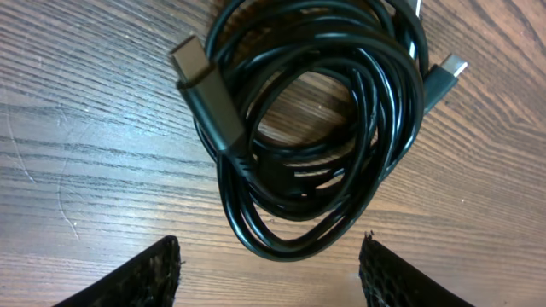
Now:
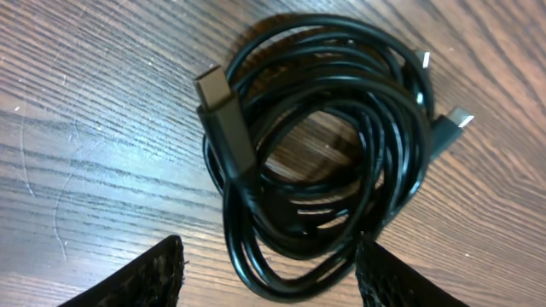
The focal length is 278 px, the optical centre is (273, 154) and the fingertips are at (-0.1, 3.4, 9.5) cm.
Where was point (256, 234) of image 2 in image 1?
[253, 201]
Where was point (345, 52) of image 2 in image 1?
[332, 5]
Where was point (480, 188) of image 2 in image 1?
[476, 135]
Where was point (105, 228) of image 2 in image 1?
[110, 206]
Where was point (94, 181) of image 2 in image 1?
[91, 162]
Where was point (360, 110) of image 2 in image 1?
[351, 67]
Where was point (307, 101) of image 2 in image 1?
[294, 63]
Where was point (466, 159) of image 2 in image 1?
[461, 107]
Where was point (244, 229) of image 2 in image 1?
[241, 198]
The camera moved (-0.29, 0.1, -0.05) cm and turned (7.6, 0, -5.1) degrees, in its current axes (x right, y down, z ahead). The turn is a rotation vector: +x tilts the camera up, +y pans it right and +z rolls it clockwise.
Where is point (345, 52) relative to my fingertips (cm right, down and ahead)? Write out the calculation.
Same point in image 1: (332, 5)
Lens distortion: small
Corrected for the turn = (332, 5) rotated by (-7.6, 0, 5.1) degrees = (339, 55)
Shift in x = 339 - 345 = -6 px, too small to triangulate
Depth ≈ 11.5 cm
Right of the camera = (x - centre x) · depth / focal length = (345 - 273) · 11.5 / 278 = 3.0 cm
Down from the camera = (y - centre y) · depth / focal length = (52 - 154) · 11.5 / 278 = -4.2 cm
From the fingertips = (right, down, depth) - fingertips = (3.0, -4.2, 11.5) - (-0.1, 3.4, 9.5) = (3.1, -7.6, 2.0) cm
Between the fingers? no
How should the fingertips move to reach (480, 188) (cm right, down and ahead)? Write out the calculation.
Same point in image 1: (476, 135)
Lens distortion: small
Corrected for the turn = (476, 135) rotated by (-7.6, 0, 5.1) degrees = (476, 190)
Shift in x = 476 - 480 = -4 px, too small to triangulate
Depth ≈ 17.6 cm
Right of the camera ≈ 13.3 cm
Down from the camera ≈ 2.2 cm
From the fingertips = (right, down, depth) - fingertips = (13.3, 2.2, 17.6) - (-0.1, 3.4, 9.5) = (13.4, -1.2, 8.1) cm
Between the fingers? no
